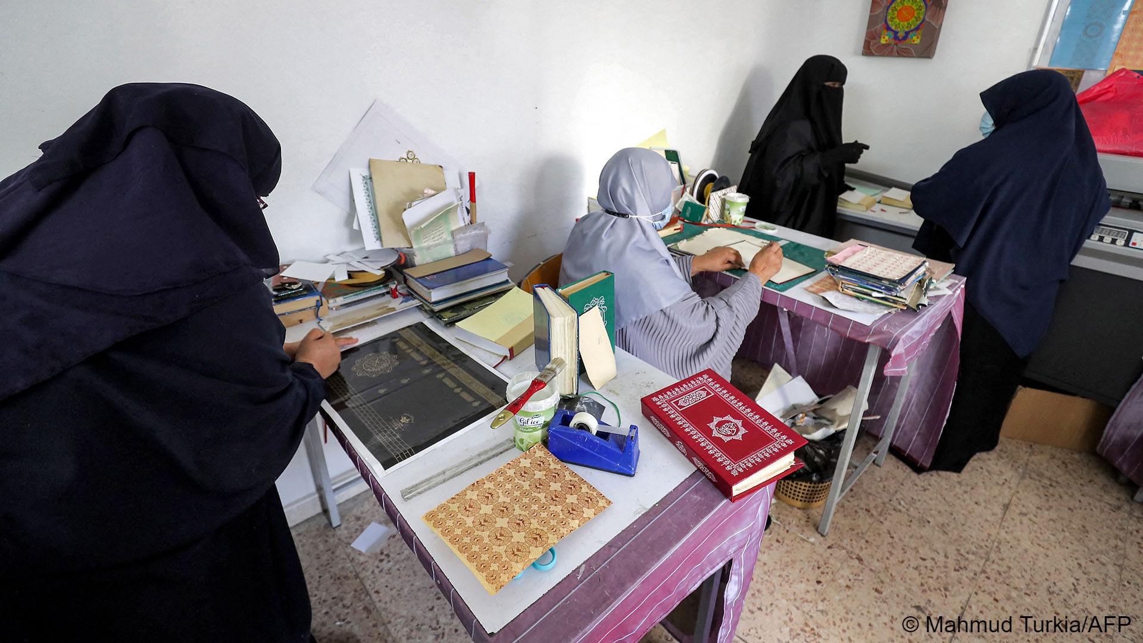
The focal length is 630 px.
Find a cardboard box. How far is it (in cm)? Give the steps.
Position in the image: (1055, 420)
Edge pixels: (1007, 414), (1105, 424)
Size in pixels = √((1105 − 1007)² + (424 − 414)²) = 99 px
Actual size ≈ 33.9 cm
Depth = focal length × actual size ÷ size in pixels = 630 × 33.9 ÷ 99 = 215.7 cm
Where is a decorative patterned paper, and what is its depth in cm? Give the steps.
Position in the image: (515, 515)
Edge pixels: (449, 547), (586, 481)
Size in pixels = √((586 − 449)² + (547 − 481)²) = 152 px
Actual size ≈ 23.6 cm
Depth = focal length × actual size ÷ size in pixels = 630 × 23.6 ÷ 152 = 97.8 cm
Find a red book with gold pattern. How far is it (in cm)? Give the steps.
Position in the image: (724, 433)
Edge pixels: (655, 392), (791, 473)
Size in pixels = √((791 − 655)² + (473 − 392)²) = 158 px
Actual size ≈ 27.7 cm
Depth = focal length × actual size ÷ size in pixels = 630 × 27.7 ÷ 158 = 110.4 cm
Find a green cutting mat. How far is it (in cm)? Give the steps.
Position in the image: (786, 252)
Edge pixels: (663, 237), (824, 267)
Size in pixels = √((824 − 663)² + (267 − 237)²) = 164 px
Actual size ≈ 49.1 cm
Depth = focal length × actual size ÷ size in pixels = 630 × 49.1 ÷ 164 = 188.6 cm
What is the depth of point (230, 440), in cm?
97.3
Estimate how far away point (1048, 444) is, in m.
2.19
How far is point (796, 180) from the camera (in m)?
2.43
